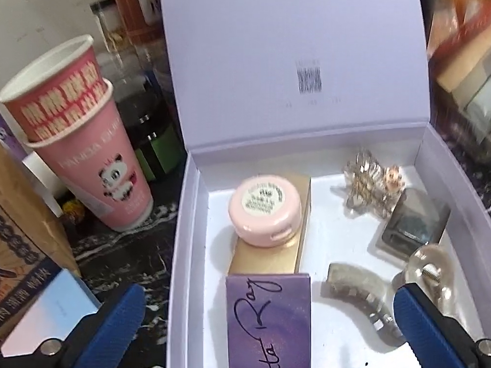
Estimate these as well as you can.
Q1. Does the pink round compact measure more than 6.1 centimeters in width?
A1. nope

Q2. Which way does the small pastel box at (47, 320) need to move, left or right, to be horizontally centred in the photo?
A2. right

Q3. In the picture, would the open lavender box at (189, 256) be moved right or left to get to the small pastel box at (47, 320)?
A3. left

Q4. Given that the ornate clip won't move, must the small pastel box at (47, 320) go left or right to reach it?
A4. right

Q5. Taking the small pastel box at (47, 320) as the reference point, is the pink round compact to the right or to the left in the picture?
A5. right

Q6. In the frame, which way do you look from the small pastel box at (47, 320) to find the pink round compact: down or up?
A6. up

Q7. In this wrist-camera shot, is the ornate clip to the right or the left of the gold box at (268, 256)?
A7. right

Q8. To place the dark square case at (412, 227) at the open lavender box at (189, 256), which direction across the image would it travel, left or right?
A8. left

